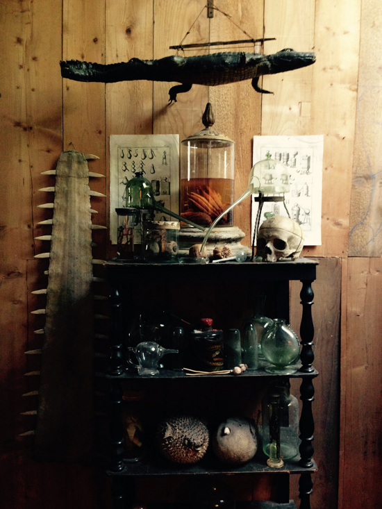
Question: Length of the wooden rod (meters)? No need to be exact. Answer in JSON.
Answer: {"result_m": 0.4}

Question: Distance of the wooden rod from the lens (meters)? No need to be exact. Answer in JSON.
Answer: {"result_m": 1.9}

